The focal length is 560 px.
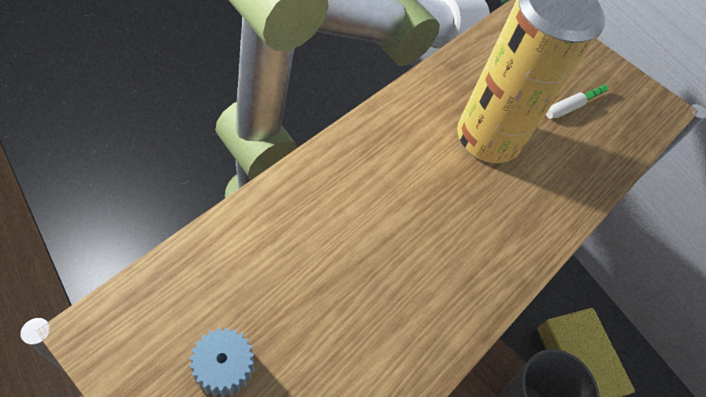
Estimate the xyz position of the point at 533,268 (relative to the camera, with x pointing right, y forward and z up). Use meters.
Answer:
(0.125, 0.390, -0.049)

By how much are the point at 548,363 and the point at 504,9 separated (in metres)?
0.372

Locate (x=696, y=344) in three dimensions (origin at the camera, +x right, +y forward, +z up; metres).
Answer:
(0.518, 0.845, -0.220)

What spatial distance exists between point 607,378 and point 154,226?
57.4 cm

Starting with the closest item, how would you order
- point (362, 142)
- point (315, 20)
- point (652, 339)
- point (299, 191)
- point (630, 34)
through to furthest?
point (299, 191) < point (362, 142) < point (315, 20) < point (630, 34) < point (652, 339)

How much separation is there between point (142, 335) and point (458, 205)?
229mm

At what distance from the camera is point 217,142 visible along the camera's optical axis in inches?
30.85

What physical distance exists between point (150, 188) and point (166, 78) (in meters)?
0.190

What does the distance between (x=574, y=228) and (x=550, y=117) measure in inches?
3.92

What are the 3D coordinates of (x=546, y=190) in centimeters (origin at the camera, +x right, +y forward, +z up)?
(14.7, 42.6, 0.6)

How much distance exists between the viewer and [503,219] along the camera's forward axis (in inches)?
16.05

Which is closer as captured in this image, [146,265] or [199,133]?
[146,265]

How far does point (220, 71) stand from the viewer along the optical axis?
849mm

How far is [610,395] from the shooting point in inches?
25.01

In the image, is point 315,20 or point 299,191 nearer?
point 299,191

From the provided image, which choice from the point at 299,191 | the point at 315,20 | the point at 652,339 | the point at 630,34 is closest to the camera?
the point at 299,191

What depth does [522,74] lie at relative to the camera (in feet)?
1.146

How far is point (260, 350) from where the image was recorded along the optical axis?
1.108 feet

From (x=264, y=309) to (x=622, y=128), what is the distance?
1.085 feet

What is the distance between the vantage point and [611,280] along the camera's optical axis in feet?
3.083

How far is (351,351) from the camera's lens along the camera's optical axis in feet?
1.130

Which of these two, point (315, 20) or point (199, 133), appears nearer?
point (315, 20)

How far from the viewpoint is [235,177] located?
2.357 ft
